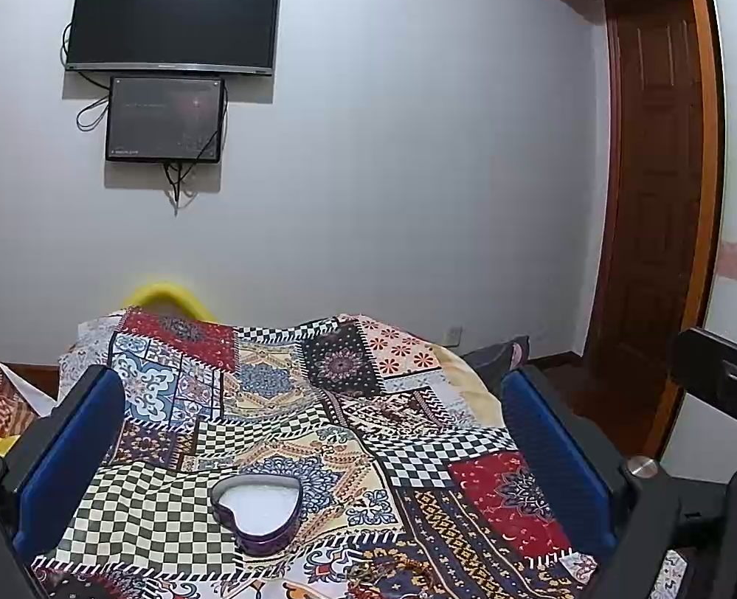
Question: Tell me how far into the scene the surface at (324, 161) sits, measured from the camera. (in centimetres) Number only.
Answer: 158.4

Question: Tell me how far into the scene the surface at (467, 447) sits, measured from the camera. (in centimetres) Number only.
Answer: 59.4

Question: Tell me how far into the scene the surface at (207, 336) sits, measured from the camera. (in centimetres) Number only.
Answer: 93.6

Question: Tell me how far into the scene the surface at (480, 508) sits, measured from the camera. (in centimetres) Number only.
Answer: 46.4

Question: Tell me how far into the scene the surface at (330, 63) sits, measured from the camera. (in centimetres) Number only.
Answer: 148.9

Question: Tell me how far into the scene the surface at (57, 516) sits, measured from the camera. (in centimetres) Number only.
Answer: 7.0

